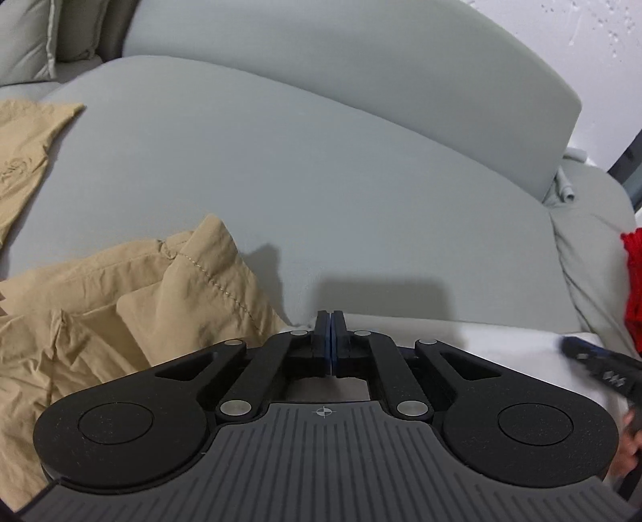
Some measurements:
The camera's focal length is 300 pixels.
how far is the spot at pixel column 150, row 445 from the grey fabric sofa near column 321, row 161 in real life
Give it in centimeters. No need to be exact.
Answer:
26
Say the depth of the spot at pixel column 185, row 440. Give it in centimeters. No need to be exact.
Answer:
5
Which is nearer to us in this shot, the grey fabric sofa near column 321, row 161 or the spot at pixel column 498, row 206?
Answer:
grey fabric sofa near column 321, row 161
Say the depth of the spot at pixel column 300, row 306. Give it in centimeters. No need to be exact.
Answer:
17
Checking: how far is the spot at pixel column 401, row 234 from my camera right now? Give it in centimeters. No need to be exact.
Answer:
25
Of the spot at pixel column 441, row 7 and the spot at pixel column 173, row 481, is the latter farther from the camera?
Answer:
No.
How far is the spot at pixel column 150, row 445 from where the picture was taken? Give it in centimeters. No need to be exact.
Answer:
4
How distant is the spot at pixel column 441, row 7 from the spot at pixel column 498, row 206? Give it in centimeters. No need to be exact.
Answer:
33
